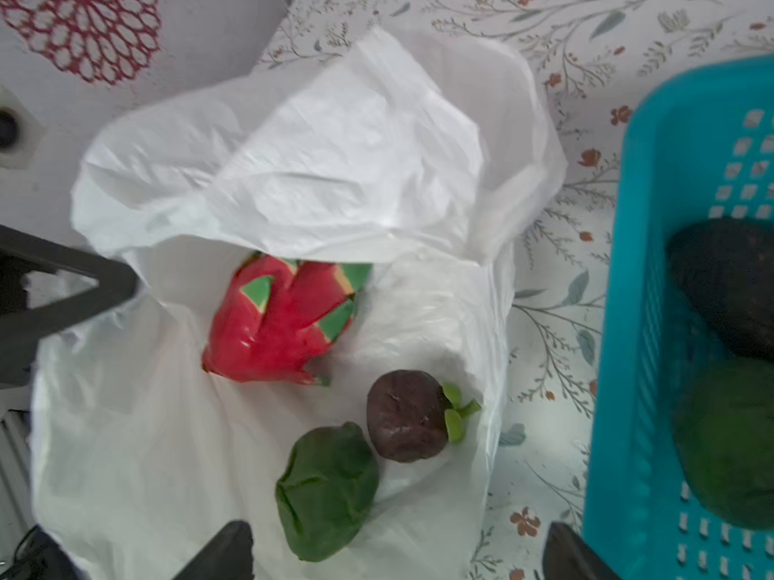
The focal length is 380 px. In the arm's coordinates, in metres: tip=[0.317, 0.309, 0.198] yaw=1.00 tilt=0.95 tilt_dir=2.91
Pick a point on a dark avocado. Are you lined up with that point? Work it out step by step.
Dark avocado: at (765, 292)
Where the gripper would land if lowered straight down: (513, 517)
Offset right in the picture: about 0.140 m
Offset up in the picture: about 0.096 m
Picture right, in the arm's axes = (cos(yaw), sin(yaw)) = (cos(1.00), sin(1.00)) = (0.540, 0.841)
Picture up, in the arm's axes = (-sin(yaw), cos(yaw)) = (-0.841, 0.540)
Move = offset right * picture right + offset up * picture up = 0.140 * (0.540, 0.841) + 0.096 * (-0.841, 0.540) = (-0.005, 0.170) m
Target = tip + move = (0.317, 0.309) + (-0.005, 0.170) = (0.312, 0.479) m
Length of the move = sqrt((-0.005)^2 + 0.170^2) = 0.170 m
Lined up (within 0.02 m)? 0.170 >= 0.02, so no
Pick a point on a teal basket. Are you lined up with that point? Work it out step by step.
Teal basket: at (624, 292)
Where the gripper would land if lowered straight down: (513, 517)
Offset right in the picture: about 0.074 m
Offset up in the picture: about 0.084 m
Picture right, in the arm's axes = (cos(yaw), sin(yaw)) = (cos(1.00), sin(1.00)) = (0.540, 0.841)
Picture up, in the arm's axes = (-sin(yaw), cos(yaw)) = (-0.841, 0.540)
Move = offset right * picture right + offset up * picture up = 0.074 * (0.540, 0.841) + 0.084 * (-0.841, 0.540) = (-0.031, 0.108) m
Target = tip + move = (0.317, 0.309) + (-0.031, 0.108) = (0.286, 0.417) m
Length of the move = sqrt((-0.031)^2 + 0.108^2) = 0.112 m
Lined up (within 0.02 m)? 0.112 >= 0.02, so no
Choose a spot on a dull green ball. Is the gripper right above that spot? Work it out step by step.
Dull green ball: at (747, 445)
Where the gripper would land if lowered straight down: (513, 517)
Offset right in the picture: about 0.114 m
Offset up in the picture: about 0.029 m
Picture right, in the arm's axes = (cos(yaw), sin(yaw)) = (cos(1.00), sin(1.00)) = (0.540, 0.841)
Picture up, in the arm's axes = (-sin(yaw), cos(yaw)) = (-0.841, 0.540)
Move = offset right * picture right + offset up * picture up = 0.114 * (0.540, 0.841) + 0.029 * (-0.841, 0.540) = (0.037, 0.112) m
Target = tip + move = (0.317, 0.309) + (0.037, 0.112) = (0.354, 0.421) m
Length of the move = sqrt(0.037^2 + 0.112^2) = 0.118 m
Lined up (within 0.02 m)? 0.118 >= 0.02, so no
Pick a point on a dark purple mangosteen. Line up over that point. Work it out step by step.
Dark purple mangosteen: at (406, 415)
Where the gripper would land if lowered straight down: (513, 517)
Offset right in the picture: about -0.050 m
Offset up in the picture: about 0.056 m
Picture right, in the arm's axes = (cos(yaw), sin(yaw)) = (cos(1.00), sin(1.00)) = (0.540, 0.841)
Picture up, in the arm's axes = (-sin(yaw), cos(yaw)) = (-0.841, 0.540)
Move = offset right * picture right + offset up * picture up = -0.050 * (0.540, 0.841) + 0.056 * (-0.841, 0.540) = (-0.074, -0.012) m
Target = tip + move = (0.317, 0.309) + (-0.074, -0.012) = (0.243, 0.297) m
Length of the move = sqrt((-0.074)^2 + (-0.012)^2) = 0.075 m
Already lined up (within 0.02 m)? 0.075 >= 0.02, so no
